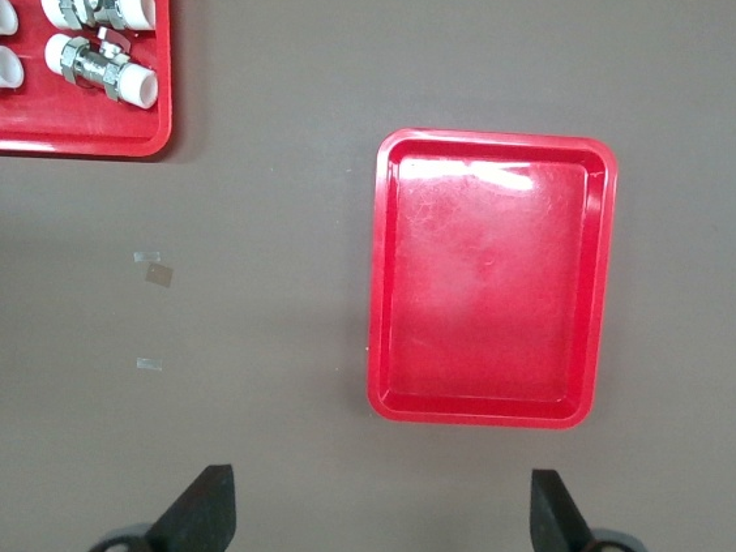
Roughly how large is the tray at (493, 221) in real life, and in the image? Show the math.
True span ~ 32.6 cm
Edge pixels: (483, 422), (498, 133)
Span in the image = sqrt((498 - 483)**2 + (422 - 133)**2) = 289 px
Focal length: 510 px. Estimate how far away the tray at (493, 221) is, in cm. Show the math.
Depth = focal length * true span / span in the image = 510 * 32.6 / 289 = 57.5 cm
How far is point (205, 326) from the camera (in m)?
0.605
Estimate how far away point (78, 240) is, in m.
0.590
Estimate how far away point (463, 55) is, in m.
0.557
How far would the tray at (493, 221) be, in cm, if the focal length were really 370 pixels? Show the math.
Depth = focal length * true span / span in the image = 370 * 32.6 / 289 = 41.7 cm
